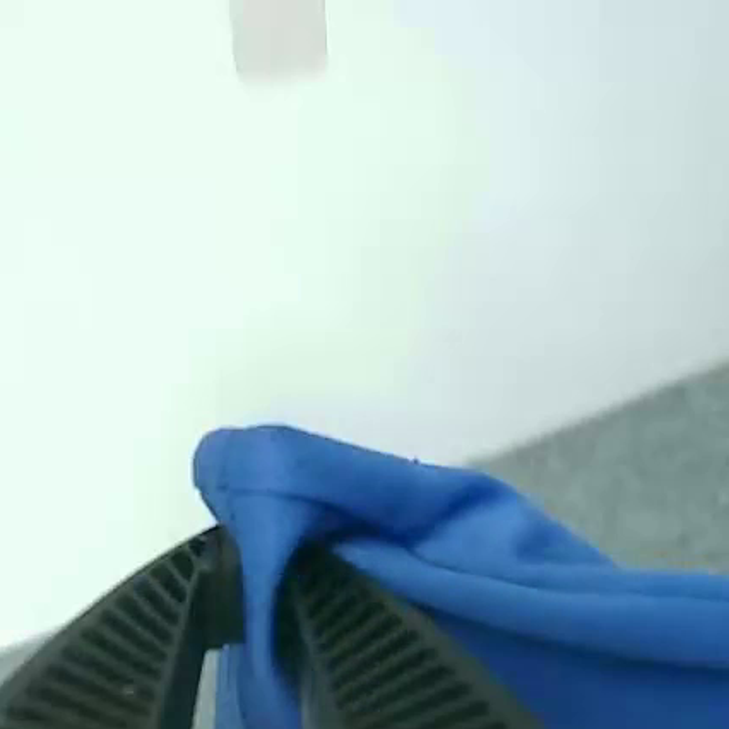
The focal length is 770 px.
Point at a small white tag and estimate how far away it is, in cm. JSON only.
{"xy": [281, 35], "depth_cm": 46.3}
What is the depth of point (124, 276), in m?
0.494
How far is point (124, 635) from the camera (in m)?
0.102
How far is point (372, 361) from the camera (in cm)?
59.4
